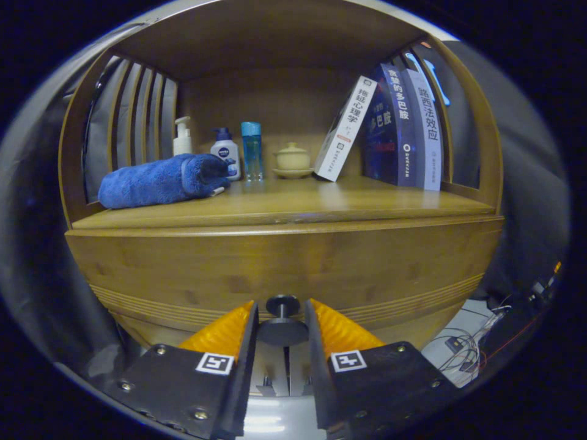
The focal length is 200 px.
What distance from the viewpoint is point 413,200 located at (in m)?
0.185

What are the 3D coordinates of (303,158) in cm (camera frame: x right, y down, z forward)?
(2.0, -13.5, 36.7)

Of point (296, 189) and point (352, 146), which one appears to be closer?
point (296, 189)

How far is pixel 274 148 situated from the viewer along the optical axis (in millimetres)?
451

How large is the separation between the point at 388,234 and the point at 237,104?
0.485m

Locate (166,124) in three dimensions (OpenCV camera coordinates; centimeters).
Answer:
(-30.6, -27.6, 36.2)

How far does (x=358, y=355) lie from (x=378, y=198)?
0.172 metres

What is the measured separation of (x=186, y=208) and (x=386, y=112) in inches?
13.56

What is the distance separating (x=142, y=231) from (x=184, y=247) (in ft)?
0.162

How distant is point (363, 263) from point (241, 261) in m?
0.091

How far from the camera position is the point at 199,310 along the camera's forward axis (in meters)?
0.143

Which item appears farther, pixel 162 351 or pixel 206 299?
pixel 206 299

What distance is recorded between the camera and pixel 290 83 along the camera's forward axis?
39.5cm

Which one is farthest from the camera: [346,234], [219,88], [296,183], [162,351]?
[219,88]

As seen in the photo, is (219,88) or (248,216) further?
(219,88)

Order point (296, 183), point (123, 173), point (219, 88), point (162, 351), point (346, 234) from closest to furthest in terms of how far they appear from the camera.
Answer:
point (162, 351)
point (346, 234)
point (123, 173)
point (296, 183)
point (219, 88)

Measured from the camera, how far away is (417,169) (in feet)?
0.869

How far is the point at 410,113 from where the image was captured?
0.234m

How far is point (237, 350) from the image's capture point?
7.6 centimetres

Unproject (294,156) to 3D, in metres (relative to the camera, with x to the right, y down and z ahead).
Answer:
(0.003, -0.138, 0.359)

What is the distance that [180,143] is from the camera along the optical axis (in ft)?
1.150

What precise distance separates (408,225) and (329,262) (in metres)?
0.072

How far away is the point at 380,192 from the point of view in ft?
0.753
